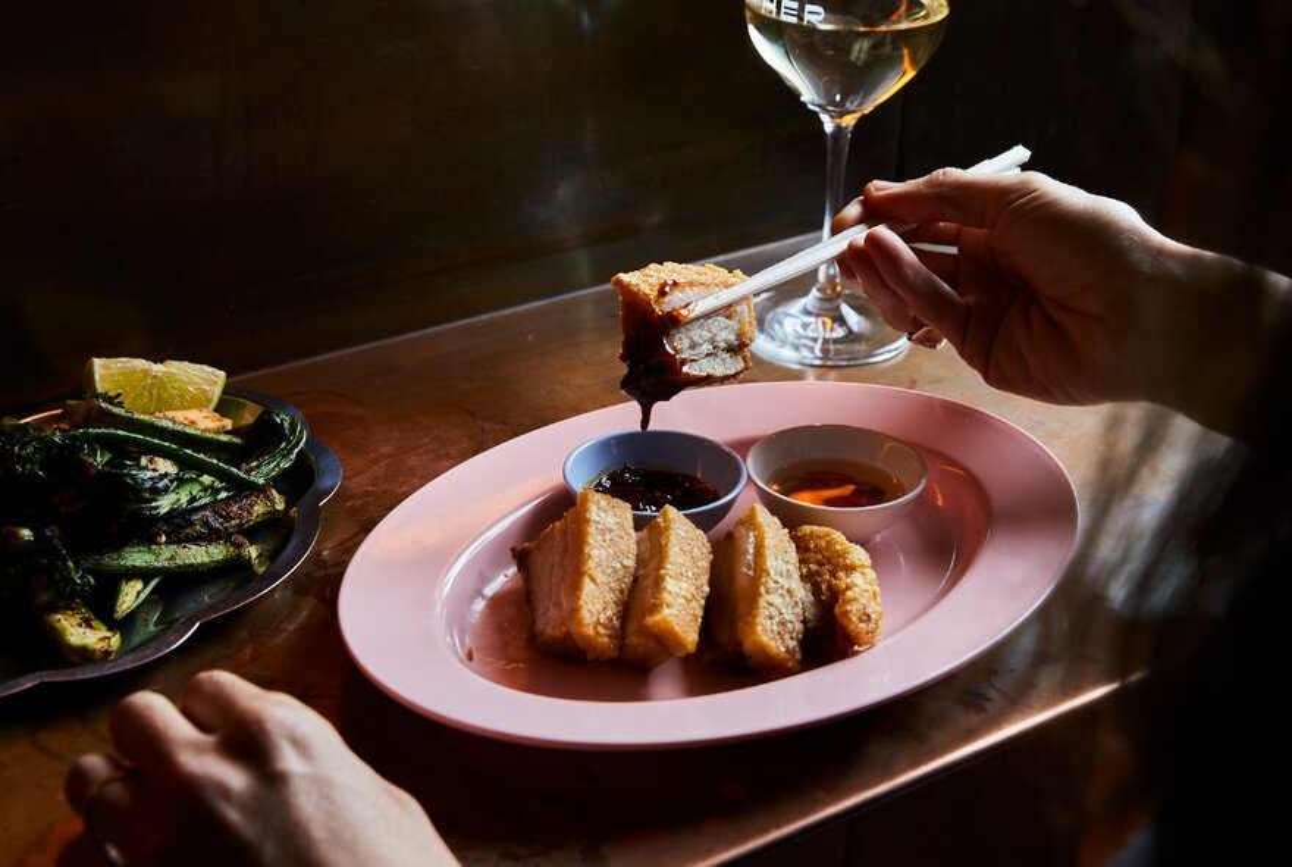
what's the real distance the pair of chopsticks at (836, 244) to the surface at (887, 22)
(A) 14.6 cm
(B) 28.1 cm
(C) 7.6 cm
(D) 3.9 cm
A
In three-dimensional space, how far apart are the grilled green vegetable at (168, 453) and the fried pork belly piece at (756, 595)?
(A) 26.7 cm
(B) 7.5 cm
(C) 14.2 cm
A
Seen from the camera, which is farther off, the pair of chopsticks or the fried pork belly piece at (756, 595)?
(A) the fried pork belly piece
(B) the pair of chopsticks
B
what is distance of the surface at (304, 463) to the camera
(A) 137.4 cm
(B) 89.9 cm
B
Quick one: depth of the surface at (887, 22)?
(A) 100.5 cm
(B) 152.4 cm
A
